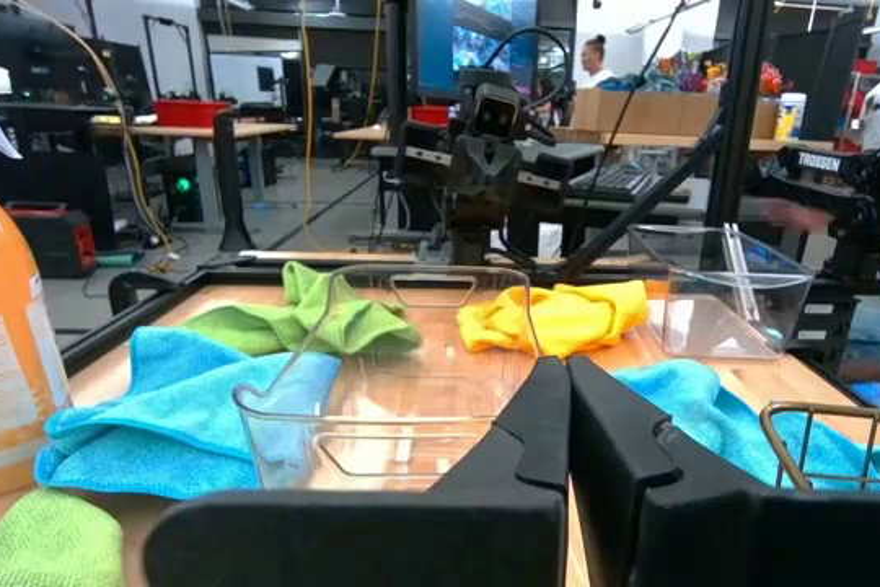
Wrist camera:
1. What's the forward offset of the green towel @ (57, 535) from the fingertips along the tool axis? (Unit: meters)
about 0.12 m
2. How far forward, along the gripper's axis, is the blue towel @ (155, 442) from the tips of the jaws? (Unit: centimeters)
about 18 cm
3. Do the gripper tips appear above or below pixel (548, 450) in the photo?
above
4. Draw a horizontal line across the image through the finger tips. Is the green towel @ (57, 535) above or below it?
below
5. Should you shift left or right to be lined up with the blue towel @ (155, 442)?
left
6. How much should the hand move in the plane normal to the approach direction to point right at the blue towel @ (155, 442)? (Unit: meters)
0.24 m to the left / 0.14 m down
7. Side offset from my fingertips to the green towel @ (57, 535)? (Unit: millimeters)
254 mm to the left
